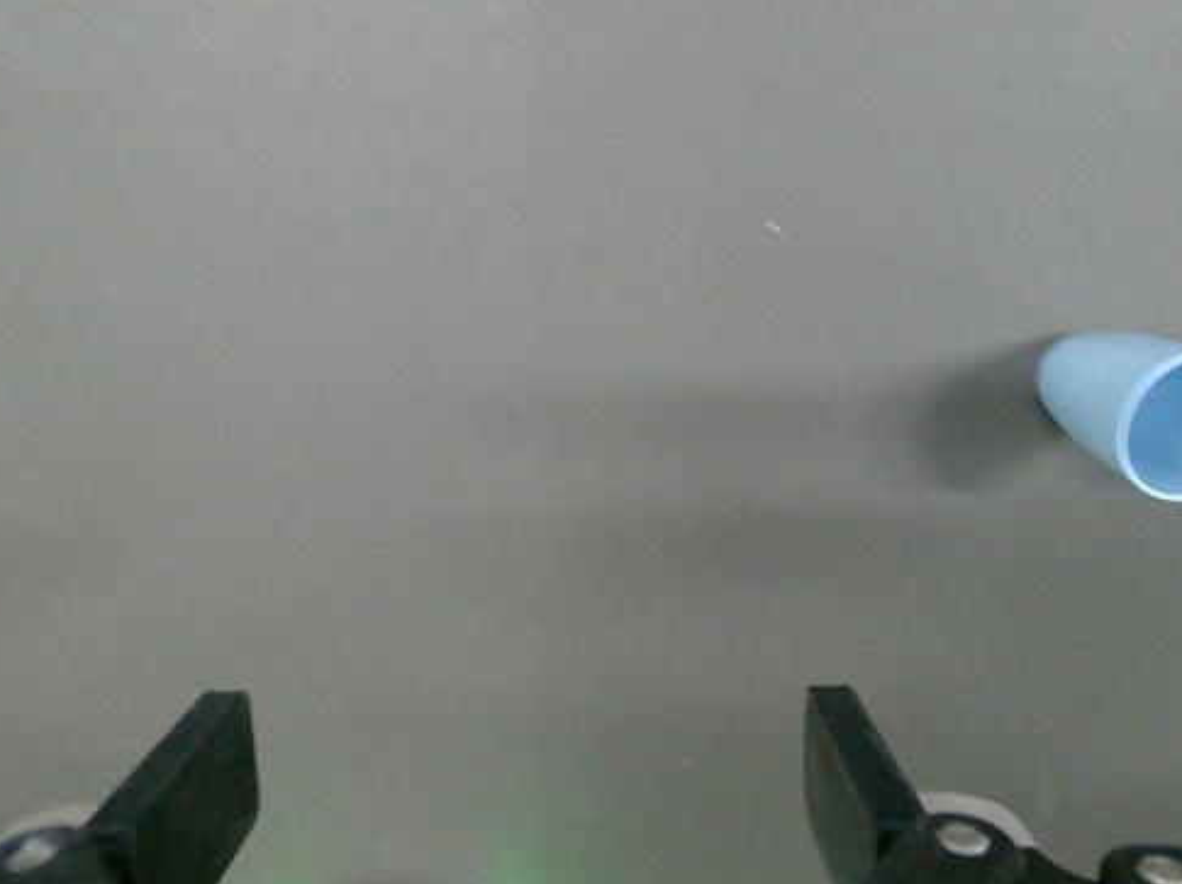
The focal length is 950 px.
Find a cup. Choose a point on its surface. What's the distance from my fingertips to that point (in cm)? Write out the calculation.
Where the fingertips would meet: pixel (533, 749), depth ≈ 16.4 cm
Cup: pixel (1173, 412), depth ≈ 52.6 cm
Ahead = object depth − fingertip depth = 52.6 − 16.4 = 36.2 cm
Right of the fingertips ≈ 33.6 cm
Down from the fingertips ≈ -5.1 cm
Straight-line distance = √(ahead² + right² + down²) = √(36.2² + 33.6² + (-5.1)²) = 49.7 cm
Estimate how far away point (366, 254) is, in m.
0.512
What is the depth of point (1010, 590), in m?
0.601
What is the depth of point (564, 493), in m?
0.558
